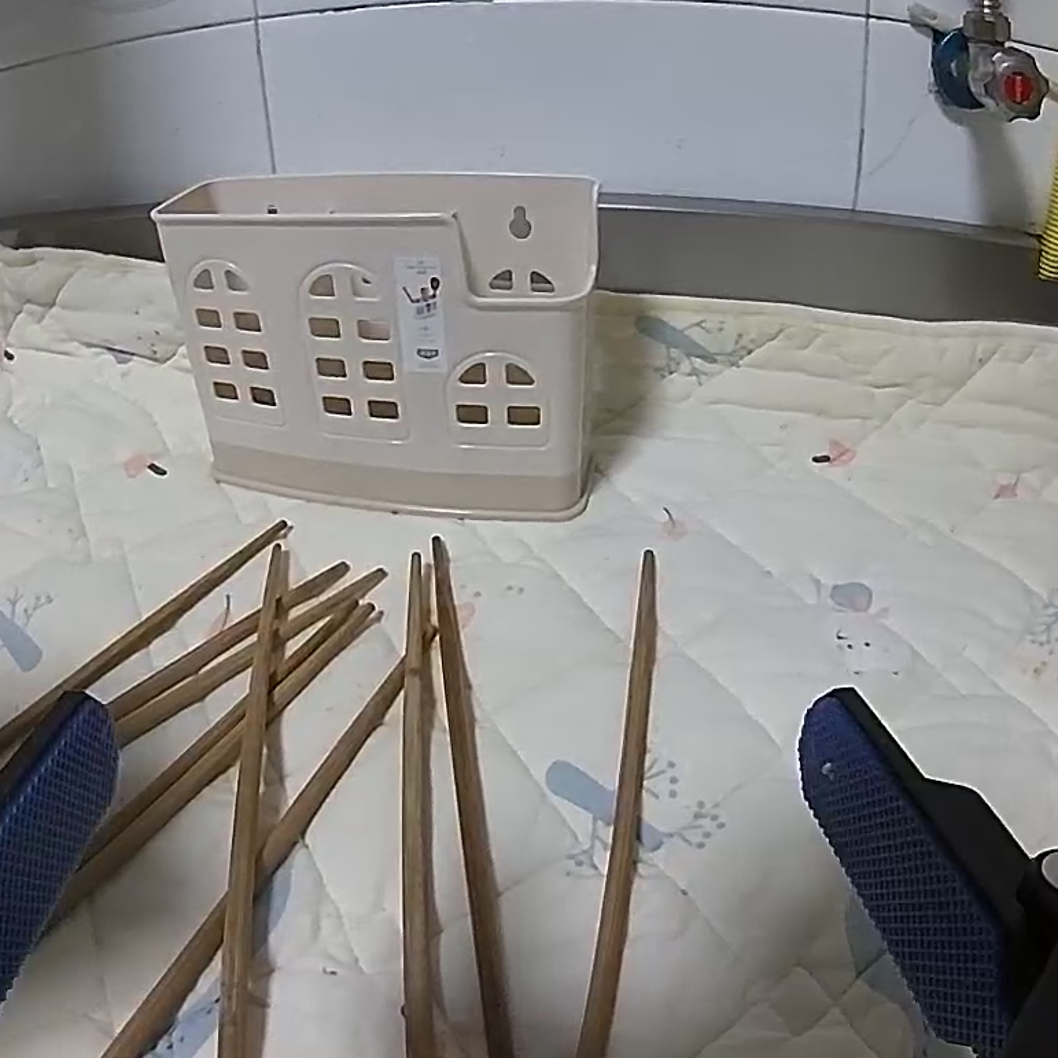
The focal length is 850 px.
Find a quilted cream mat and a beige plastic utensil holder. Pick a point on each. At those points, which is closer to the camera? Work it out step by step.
Quilted cream mat: pixel (932, 600), depth ≈ 31.3 cm
Beige plastic utensil holder: pixel (376, 350), depth ≈ 35.1 cm
Comparison: 31.3 < 35.1
Closer: quilted cream mat
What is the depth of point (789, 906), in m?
0.21
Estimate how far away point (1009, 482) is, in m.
0.37
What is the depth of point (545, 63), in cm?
40.5
